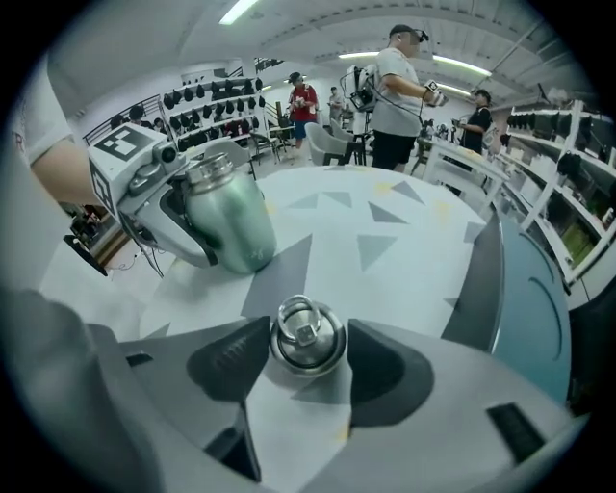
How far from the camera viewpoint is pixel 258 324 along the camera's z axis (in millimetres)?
81

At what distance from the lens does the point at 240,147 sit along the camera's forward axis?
101.5 cm

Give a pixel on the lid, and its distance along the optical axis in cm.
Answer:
(306, 338), 8.3 cm

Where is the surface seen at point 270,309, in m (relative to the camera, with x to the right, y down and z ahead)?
(-0.040, 0.062, 0.133)

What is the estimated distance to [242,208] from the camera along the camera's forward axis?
0.389 feet

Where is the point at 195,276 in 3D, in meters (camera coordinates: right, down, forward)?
(-0.153, 0.040, 0.159)

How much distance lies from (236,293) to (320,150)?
0.947 metres

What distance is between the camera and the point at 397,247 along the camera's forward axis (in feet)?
0.574

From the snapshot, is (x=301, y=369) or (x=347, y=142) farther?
(x=347, y=142)

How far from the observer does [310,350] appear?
0.271 ft

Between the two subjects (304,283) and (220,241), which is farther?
(304,283)

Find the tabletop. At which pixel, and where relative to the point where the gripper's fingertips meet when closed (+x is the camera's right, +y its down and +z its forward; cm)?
[385,255], offset (9.9, -4.2, 6.2)

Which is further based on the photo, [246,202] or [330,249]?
[330,249]

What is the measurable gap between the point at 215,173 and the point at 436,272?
260 mm

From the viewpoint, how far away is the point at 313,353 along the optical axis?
82mm

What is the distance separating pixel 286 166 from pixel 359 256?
9.165 feet

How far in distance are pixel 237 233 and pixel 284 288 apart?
0.072 metres

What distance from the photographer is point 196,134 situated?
1.690 meters

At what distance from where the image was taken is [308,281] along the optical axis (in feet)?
0.496
